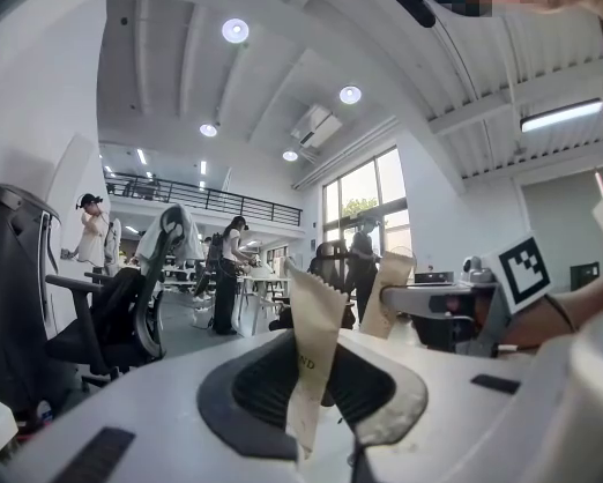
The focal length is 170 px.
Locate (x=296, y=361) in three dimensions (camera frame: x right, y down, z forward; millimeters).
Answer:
(-3, 71, 91)

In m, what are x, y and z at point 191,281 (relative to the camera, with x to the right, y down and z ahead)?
(-3.643, 1.315, 5.144)

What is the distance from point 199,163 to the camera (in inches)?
219.13

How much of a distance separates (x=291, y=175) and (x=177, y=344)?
672.3cm

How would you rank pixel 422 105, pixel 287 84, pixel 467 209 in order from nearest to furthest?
1. pixel 422 105
2. pixel 467 209
3. pixel 287 84

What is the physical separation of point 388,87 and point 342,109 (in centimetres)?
409.8

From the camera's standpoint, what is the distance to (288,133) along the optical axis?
5507 millimetres

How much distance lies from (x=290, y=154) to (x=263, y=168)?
152.1cm

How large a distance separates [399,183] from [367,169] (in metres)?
1.272

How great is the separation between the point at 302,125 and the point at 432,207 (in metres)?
4.120

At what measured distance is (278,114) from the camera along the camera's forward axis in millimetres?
4834

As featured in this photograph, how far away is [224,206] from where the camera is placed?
558.1cm

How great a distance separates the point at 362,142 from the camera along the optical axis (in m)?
4.420

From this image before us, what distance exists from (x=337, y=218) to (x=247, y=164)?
3.890 metres

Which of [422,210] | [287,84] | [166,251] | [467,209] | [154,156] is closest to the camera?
[166,251]

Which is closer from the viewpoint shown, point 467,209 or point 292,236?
point 467,209

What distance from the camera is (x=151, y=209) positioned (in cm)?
418.8

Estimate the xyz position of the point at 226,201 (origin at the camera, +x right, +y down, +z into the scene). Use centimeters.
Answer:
(-255.4, -136.5, 563.4)

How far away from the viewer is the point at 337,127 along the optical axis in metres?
4.497

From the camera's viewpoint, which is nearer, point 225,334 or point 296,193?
point 225,334

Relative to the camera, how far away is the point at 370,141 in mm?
4318

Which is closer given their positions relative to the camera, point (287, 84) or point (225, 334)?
point (225, 334)

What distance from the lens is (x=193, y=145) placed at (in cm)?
512.8
